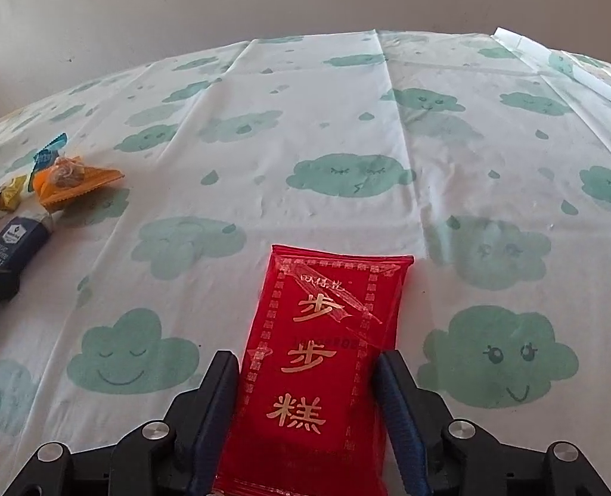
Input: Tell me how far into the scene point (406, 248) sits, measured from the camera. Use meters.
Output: 0.167 meters
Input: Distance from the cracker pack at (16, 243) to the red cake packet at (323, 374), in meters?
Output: 0.222 meters
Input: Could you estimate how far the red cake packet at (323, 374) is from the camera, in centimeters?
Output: 11.4 centimeters
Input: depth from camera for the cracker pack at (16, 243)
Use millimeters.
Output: 194 millimeters
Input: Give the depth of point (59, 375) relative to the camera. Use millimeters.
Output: 141 millimeters
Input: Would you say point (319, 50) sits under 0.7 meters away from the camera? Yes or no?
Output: Yes
